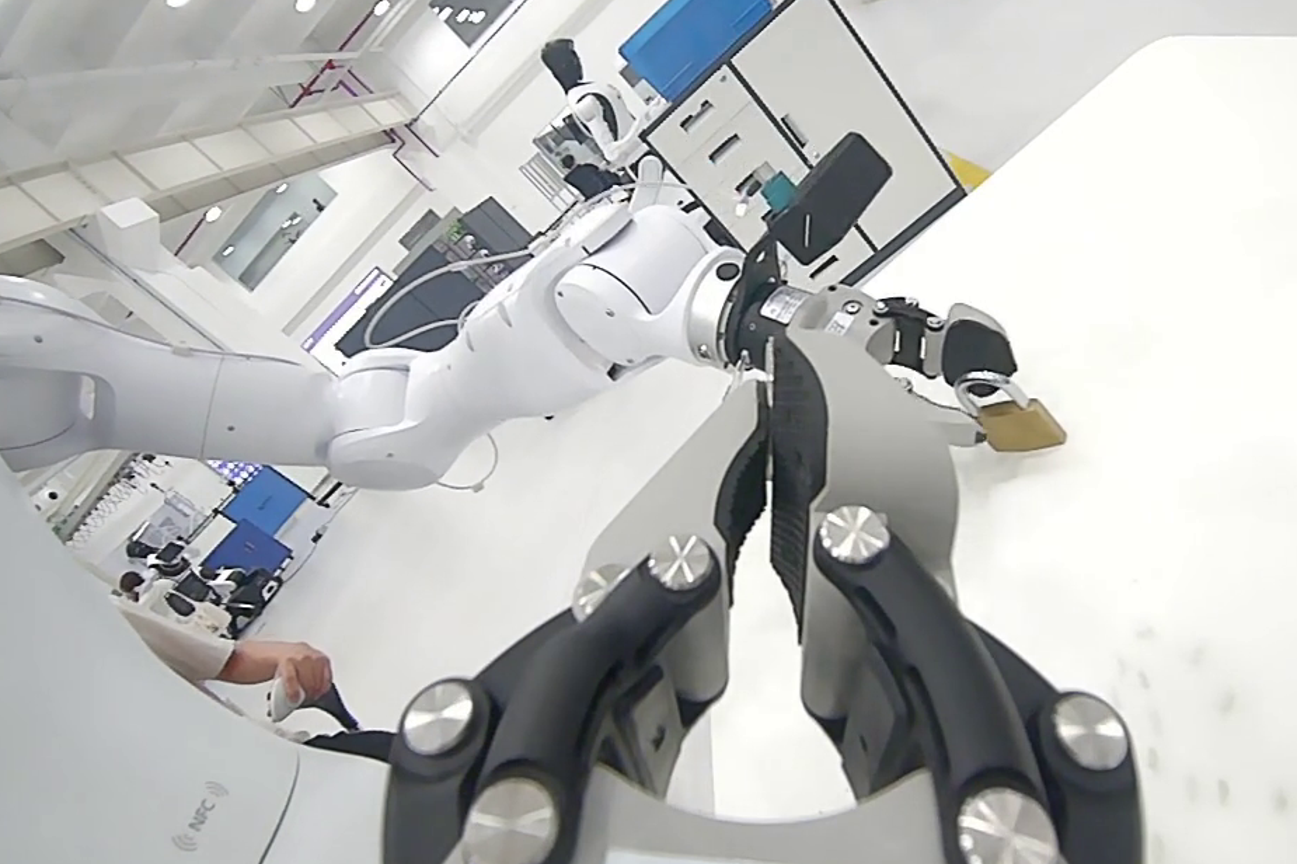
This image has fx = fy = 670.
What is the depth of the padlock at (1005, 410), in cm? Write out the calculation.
Real size: about 5.7 cm
Endpoints: (972, 371), (1037, 449)
Size in pixels = sqrt((1037 - 972)^2 + (449 - 371)^2) = 102 px
Depth = focal length * real size / size in pixels = 670 * 5.7 / 102 = 37.4 cm
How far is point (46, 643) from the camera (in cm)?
30.9
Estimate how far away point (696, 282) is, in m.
0.411
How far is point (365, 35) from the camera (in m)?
5.654
